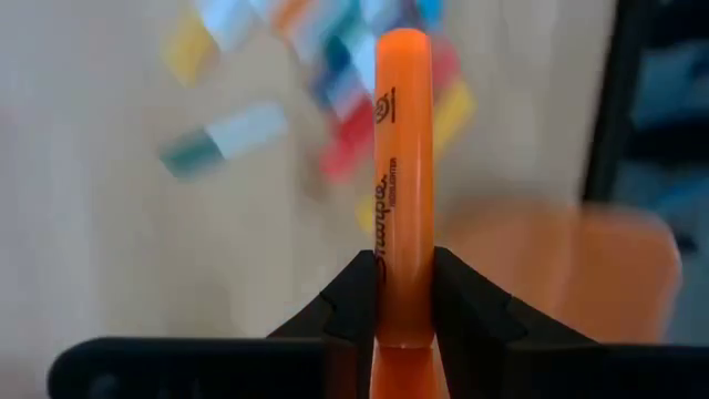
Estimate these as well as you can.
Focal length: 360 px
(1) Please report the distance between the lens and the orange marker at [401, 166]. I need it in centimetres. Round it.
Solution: 9 centimetres
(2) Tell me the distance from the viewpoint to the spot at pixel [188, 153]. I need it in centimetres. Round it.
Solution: 24 centimetres
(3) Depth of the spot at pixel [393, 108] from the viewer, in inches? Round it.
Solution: 4 inches
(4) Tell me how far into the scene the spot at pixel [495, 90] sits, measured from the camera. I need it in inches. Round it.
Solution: 11 inches
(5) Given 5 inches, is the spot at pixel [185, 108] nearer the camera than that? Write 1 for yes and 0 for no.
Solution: 0
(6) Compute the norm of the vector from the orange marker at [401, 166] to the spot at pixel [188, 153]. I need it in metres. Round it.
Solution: 0.20 metres
